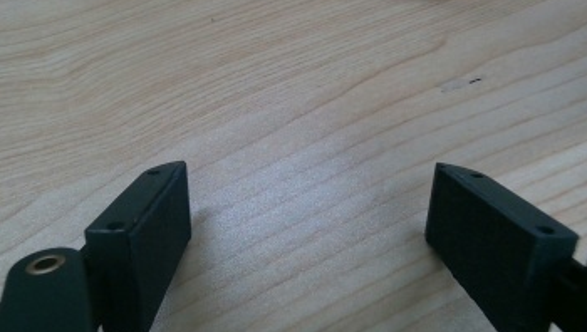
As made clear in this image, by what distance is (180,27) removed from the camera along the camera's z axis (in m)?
0.14

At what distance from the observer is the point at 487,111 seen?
5.15 inches

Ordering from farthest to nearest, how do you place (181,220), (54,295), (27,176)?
(27,176) > (181,220) > (54,295)

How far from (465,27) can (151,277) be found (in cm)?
15.0

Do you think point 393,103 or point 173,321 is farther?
point 393,103

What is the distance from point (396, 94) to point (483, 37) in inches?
1.94

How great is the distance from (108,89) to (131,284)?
0.302 ft

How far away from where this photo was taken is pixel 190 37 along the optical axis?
0.14 meters

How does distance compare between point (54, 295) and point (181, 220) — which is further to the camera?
point (181, 220)

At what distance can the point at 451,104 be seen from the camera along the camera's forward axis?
0.13 meters

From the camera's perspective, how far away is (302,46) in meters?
0.14

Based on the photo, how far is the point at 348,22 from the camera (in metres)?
0.15

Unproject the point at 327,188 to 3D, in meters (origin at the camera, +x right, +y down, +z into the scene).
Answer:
(0.010, 0.007, 0.114)

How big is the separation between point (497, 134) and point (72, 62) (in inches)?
6.14

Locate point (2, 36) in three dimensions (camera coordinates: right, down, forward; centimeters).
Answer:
(-11.7, -5.2, 13.8)

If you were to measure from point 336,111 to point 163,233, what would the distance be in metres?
0.08

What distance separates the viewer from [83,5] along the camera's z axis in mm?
149

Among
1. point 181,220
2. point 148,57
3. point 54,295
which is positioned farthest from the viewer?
point 148,57

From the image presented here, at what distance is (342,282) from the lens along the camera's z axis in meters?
0.10

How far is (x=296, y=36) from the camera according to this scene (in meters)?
0.14

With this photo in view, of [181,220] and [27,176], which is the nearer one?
[181,220]

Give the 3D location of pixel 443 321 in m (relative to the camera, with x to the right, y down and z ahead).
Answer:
(0.039, 0.041, 0.097)

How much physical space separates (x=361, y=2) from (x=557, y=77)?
0.08 m
